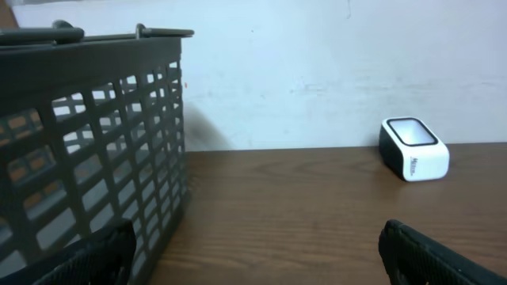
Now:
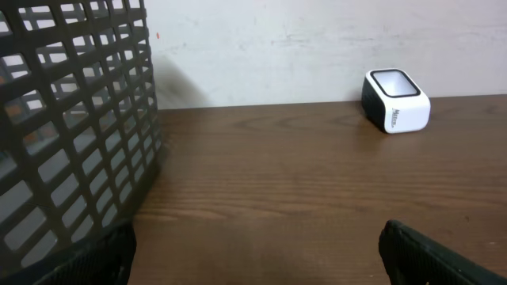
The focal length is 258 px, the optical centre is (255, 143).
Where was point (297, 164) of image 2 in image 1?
[316, 211]
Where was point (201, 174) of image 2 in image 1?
[223, 219]
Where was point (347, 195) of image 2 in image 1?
[368, 247]
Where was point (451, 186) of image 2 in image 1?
[477, 241]
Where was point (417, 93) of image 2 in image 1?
[435, 141]
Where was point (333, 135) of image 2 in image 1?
[352, 182]
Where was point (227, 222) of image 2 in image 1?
[248, 272]
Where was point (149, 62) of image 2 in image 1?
[181, 116]
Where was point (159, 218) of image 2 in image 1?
[182, 264]
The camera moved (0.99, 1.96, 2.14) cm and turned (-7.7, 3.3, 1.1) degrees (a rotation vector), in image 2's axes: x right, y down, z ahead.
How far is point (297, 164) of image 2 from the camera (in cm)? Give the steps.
In image 1: (316, 211)
Lens distortion: small
Corrected for the turn = (316, 211) rotated by (7.7, -3.3, -1.1) degrees = (300, 173)
Shift in y = 173 - 164 = 9 px, too small to triangulate
Estimated depth ≈ 41.8 cm
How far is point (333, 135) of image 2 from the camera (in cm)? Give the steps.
In image 1: (352, 182)
Lens distortion: small
Corrected for the turn = (352, 182) rotated by (7.7, -3.3, -1.1) degrees = (335, 145)
Shift in y = 145 - 135 = 10 px
Pixels from centre = 145 - 143 = 2 px
Depth = (focal length * move down - pixels from centre * move ahead) / shift = (258 * 1.96 - 2 * 2.14) / 10 = (505.68 - 4.28) / 10 = 501.4 / 10 = 50.1 cm
